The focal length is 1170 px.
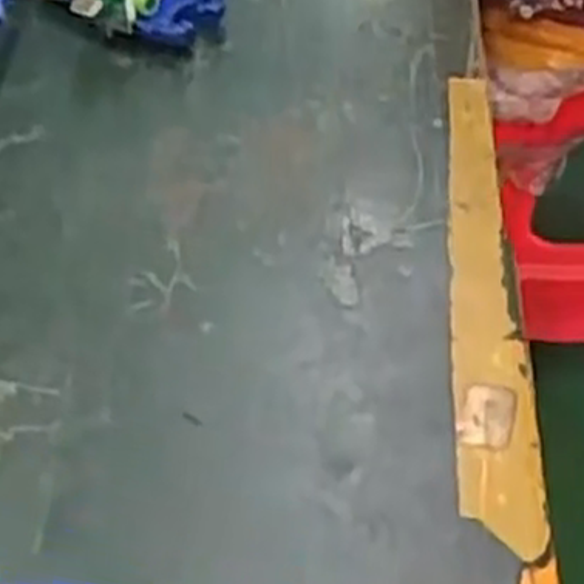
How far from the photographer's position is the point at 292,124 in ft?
1.70

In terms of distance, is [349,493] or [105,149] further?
[105,149]

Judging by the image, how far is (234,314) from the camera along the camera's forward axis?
448mm

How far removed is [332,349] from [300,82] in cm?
15.5

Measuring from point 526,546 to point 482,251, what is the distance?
13.4cm

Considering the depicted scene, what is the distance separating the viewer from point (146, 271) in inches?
18.23

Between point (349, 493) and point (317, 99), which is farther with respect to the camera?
point (317, 99)

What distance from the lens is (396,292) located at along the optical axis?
0.45 metres

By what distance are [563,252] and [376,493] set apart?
2.648 feet

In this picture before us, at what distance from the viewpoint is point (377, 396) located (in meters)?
0.42

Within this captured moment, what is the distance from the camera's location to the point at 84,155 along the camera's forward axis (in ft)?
1.67

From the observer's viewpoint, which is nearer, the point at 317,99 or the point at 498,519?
the point at 498,519

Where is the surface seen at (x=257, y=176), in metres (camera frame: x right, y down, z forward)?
(-0.014, -0.049, 0.497)

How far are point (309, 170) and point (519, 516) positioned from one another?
0.611 feet

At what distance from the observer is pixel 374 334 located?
0.44 meters

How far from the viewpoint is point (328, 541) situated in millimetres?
380

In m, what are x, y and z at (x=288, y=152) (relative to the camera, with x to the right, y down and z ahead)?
(-0.001, -0.060, 0.506)

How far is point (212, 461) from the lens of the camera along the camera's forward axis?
0.40m

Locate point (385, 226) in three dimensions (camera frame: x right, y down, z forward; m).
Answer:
(0.038, -0.027, 0.474)

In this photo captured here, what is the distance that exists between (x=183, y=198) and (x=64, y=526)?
0.506ft

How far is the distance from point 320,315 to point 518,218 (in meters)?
0.73
